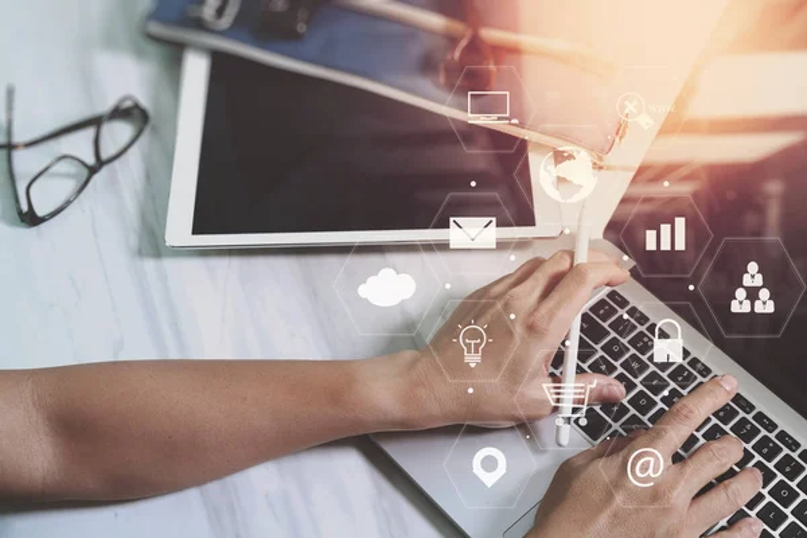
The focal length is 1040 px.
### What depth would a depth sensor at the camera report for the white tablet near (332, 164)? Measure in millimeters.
806

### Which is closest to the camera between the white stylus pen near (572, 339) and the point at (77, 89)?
white stylus pen near (572, 339)

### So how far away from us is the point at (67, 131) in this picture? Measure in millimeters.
853

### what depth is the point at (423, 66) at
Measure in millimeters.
812

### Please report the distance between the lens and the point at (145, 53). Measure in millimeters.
889

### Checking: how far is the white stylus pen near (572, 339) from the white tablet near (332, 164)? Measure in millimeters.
228

